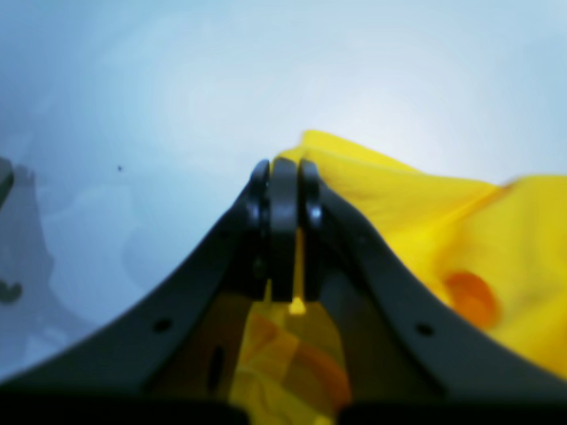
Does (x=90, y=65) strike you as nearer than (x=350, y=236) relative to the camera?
No

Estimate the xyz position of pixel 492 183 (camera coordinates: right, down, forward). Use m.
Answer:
(0.132, -0.018, 0.200)

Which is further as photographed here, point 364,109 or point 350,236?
point 364,109

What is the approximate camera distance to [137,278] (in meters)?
0.213

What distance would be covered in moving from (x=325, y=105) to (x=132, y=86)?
127 millimetres

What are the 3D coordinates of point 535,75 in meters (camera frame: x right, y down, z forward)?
(0.166, -0.090, 0.208)

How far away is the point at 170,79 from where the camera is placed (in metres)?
0.214

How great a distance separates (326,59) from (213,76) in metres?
0.075

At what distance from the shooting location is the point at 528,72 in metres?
0.208

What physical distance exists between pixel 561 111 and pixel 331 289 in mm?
223

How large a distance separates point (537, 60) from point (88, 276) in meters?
0.328

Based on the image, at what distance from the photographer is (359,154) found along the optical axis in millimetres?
205

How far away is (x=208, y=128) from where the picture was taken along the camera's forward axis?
21.2cm

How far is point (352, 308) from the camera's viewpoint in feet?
0.249

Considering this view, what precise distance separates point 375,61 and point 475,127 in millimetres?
77

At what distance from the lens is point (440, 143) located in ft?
0.674

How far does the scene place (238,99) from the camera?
21.2 centimetres

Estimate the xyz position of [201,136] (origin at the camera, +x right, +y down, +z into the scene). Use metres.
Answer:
(-0.053, -0.049, 0.212)

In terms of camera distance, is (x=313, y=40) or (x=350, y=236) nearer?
(x=350, y=236)

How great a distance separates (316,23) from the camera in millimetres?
217

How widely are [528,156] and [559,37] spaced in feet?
0.278
